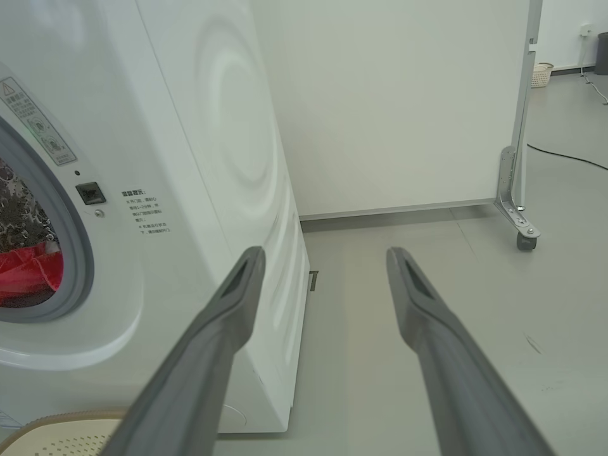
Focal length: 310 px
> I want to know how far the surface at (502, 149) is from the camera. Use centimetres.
Approx. 85.4 centimetres
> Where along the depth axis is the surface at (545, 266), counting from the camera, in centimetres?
Approx. 75.6 centimetres
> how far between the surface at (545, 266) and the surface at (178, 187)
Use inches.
Approx. 34.4 inches
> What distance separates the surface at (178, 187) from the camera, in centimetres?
Approx. 28.3 centimetres
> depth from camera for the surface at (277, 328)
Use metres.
Approx. 0.519 metres
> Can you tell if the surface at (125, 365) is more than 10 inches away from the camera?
Yes
